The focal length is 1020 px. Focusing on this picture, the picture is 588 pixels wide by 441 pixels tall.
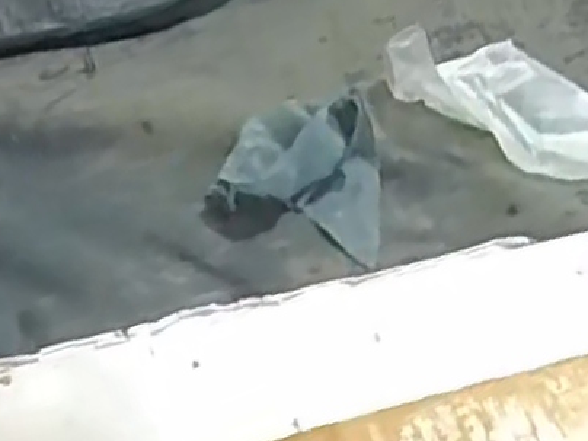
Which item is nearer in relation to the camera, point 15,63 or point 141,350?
point 141,350

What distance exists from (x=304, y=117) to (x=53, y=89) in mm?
105

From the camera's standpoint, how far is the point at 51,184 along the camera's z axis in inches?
15.41

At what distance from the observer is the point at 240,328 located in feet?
1.183

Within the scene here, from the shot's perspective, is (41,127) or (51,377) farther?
(41,127)

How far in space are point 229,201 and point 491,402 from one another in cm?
12.1

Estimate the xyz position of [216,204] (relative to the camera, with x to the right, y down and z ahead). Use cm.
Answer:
(-3.0, -0.6, 39.0)

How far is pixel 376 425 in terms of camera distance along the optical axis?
33.0cm

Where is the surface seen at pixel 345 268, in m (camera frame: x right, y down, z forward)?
(0.019, 0.018, 0.381)

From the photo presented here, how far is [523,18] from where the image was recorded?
466 millimetres

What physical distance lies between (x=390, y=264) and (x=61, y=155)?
5.30 inches

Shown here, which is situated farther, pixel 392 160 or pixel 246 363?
pixel 392 160

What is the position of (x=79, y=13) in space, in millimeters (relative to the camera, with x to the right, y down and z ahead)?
(-95, -91, 442)

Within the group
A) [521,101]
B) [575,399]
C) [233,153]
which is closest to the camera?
[575,399]

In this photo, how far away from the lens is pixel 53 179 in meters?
0.392

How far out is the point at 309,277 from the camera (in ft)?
1.233

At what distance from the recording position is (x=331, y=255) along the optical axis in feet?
1.255

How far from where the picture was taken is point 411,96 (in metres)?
0.438

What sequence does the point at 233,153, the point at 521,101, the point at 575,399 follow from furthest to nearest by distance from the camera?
the point at 521,101 > the point at 233,153 > the point at 575,399

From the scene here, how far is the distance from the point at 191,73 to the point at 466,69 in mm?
117

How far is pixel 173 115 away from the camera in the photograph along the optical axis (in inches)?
16.39

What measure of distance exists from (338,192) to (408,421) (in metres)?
0.102

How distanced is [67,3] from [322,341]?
0.198 metres
